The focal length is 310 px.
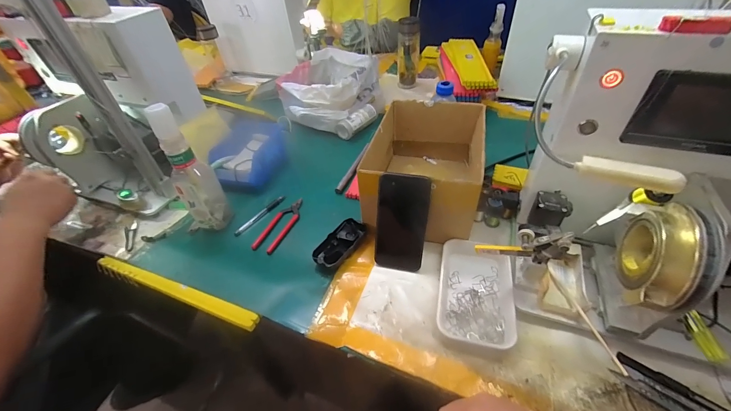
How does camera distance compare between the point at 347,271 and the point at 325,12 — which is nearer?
the point at 347,271

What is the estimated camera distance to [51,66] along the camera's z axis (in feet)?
2.372

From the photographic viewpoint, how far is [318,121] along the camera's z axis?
86.8 cm

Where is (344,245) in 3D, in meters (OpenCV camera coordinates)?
(-0.039, 0.073, 0.572)

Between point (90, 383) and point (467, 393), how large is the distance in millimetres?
863

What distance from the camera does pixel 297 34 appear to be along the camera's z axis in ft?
3.606

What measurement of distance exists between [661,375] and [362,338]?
37.6cm

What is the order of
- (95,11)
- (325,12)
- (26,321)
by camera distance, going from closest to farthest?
(26,321)
(95,11)
(325,12)

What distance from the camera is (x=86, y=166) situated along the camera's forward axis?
2.483 feet

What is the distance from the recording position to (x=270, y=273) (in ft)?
1.770

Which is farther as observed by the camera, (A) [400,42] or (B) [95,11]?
(A) [400,42]

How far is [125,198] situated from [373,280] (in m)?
0.588

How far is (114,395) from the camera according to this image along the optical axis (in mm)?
1071

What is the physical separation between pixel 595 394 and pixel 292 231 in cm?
51.6

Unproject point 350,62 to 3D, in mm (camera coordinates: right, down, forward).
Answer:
(-48, -466, 1017)

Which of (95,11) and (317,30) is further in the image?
(317,30)

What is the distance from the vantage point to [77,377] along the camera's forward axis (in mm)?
714

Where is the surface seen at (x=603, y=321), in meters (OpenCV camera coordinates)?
(0.320, 0.156, 0.420)

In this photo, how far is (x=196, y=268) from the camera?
1.812 ft

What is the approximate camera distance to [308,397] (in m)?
1.092

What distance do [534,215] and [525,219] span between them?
0.040 metres

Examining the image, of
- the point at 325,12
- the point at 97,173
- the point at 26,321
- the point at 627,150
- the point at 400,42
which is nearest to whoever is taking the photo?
the point at 627,150

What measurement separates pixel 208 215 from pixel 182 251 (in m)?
0.080
